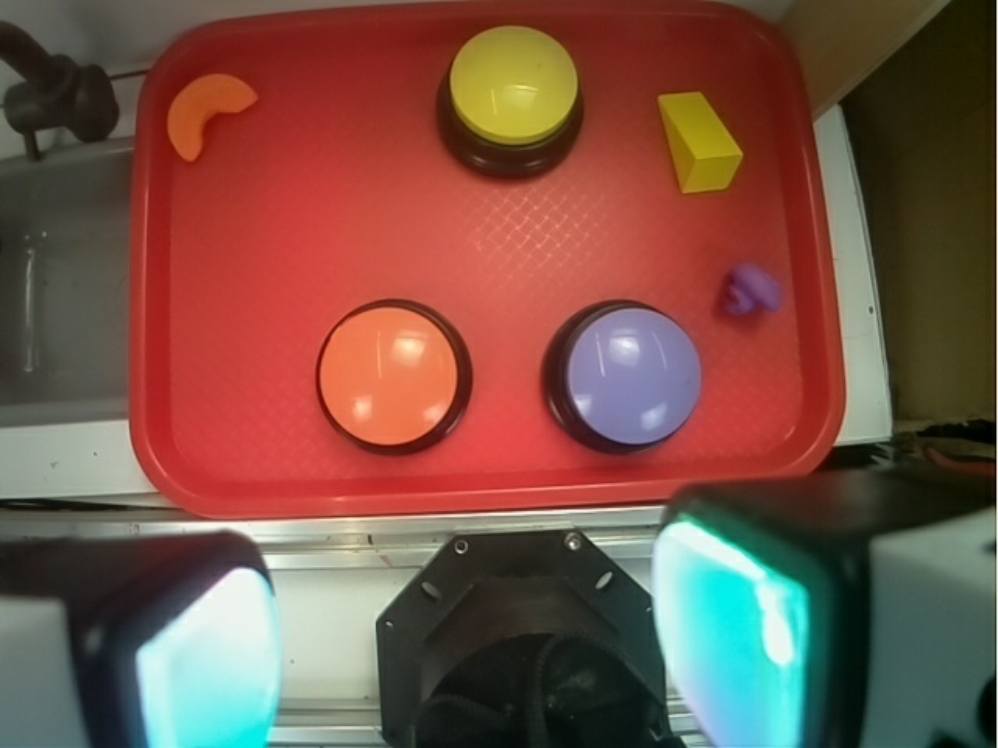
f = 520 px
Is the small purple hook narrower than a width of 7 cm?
yes
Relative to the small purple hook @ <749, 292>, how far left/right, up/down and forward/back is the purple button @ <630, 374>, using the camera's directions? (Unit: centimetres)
8 cm left, 5 cm down, 2 cm back
